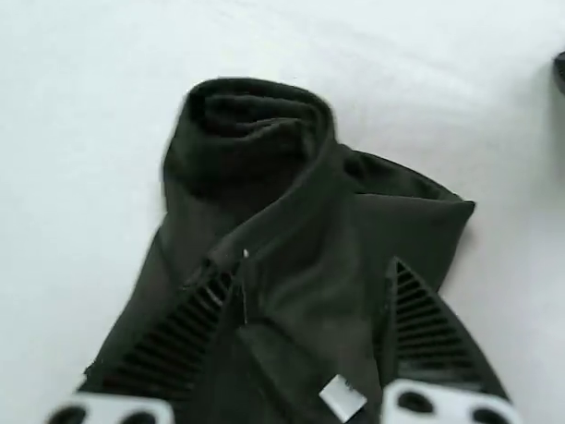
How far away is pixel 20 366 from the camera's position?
24.6cm

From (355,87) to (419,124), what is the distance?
36 mm

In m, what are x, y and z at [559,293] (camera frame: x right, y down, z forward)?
(0.126, 0.037, 0.192)

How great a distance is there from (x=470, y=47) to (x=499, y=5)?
0.075ft

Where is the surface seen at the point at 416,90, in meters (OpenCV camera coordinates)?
(0.065, -0.059, 0.202)

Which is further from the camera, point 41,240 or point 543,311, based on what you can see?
point 41,240

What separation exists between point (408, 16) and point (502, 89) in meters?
0.06

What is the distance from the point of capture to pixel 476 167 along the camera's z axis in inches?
7.77

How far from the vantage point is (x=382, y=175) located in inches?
7.77

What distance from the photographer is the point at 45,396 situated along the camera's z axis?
243mm

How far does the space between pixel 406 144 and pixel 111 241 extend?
16.6 centimetres

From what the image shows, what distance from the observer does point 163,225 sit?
0.22 metres

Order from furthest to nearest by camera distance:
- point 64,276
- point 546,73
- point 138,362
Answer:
point 64,276 > point 546,73 > point 138,362

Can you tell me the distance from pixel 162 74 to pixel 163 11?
0.109 feet

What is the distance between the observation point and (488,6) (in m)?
0.20

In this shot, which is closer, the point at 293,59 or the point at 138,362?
the point at 138,362

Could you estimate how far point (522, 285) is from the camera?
0.638ft

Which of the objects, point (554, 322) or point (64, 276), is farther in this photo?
point (64, 276)

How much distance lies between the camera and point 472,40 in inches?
7.75

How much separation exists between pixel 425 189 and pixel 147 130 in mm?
148

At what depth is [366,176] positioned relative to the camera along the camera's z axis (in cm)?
19.8

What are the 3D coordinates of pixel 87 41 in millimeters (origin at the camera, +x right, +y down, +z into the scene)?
(-109, -95, 233)

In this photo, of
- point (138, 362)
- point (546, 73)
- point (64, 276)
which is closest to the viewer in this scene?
point (138, 362)
